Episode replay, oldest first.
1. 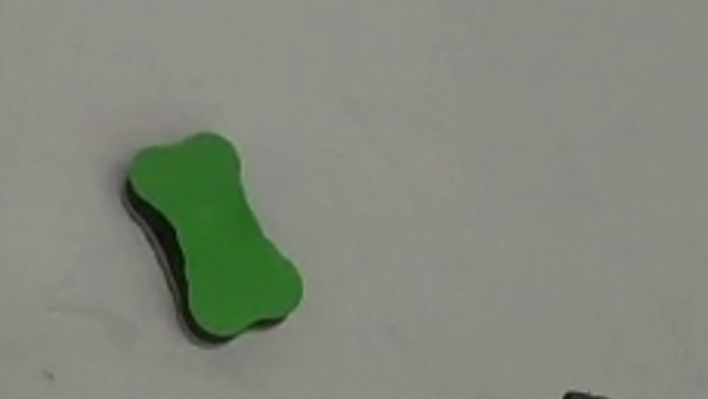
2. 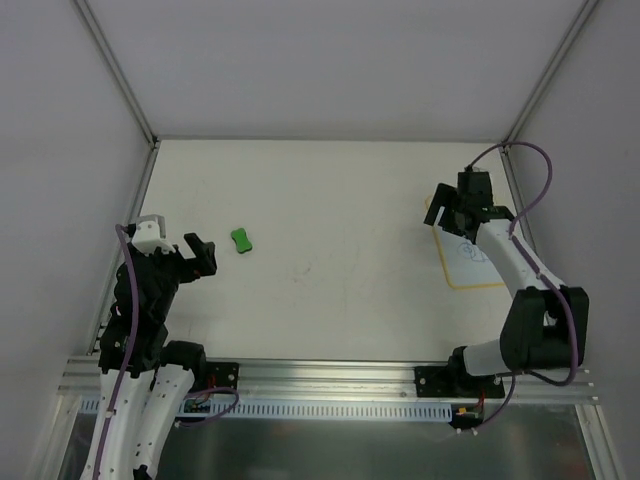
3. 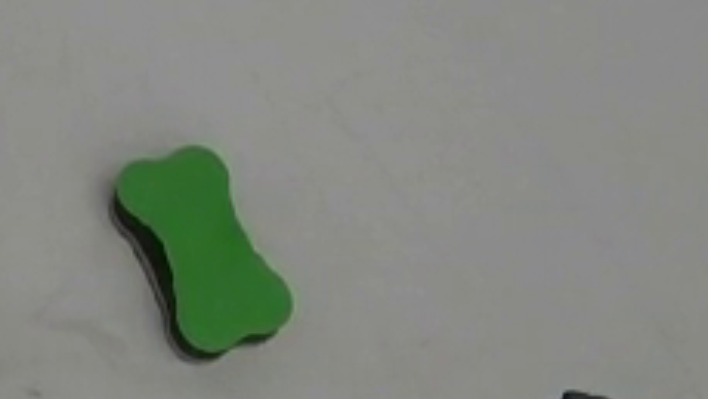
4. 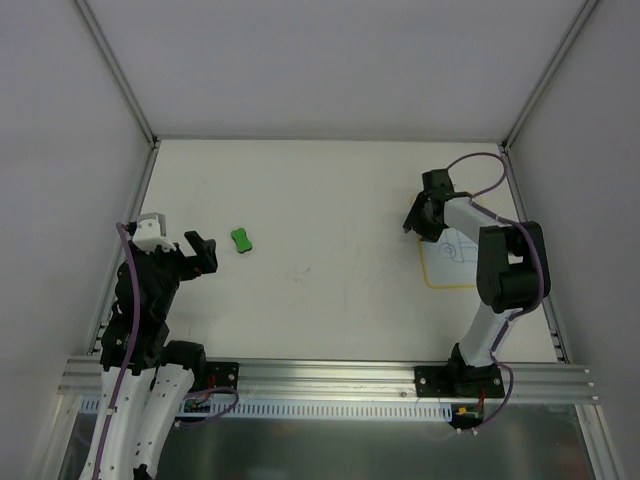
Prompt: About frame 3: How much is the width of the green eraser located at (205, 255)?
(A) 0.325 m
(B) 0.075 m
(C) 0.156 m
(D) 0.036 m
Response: (D) 0.036 m

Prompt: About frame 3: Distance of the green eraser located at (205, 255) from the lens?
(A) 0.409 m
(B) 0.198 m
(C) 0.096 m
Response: (A) 0.409 m

